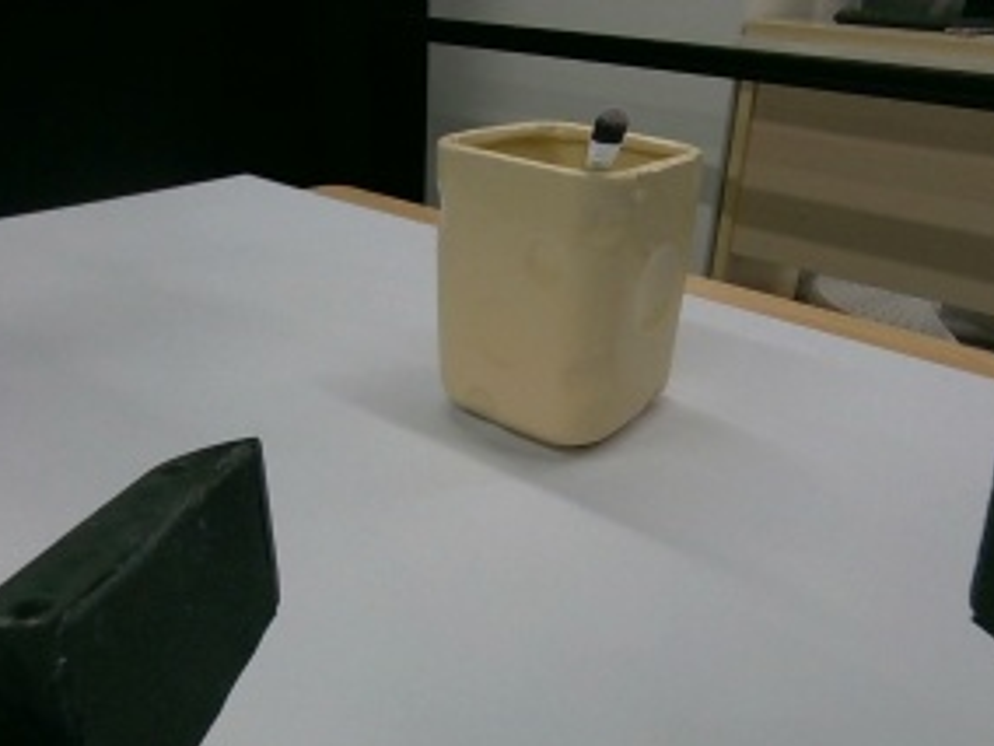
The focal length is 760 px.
Q1. How wide should I open the fingers to get around the cup at (565, 236) in centimetres? Digits only.
A1. 9.7

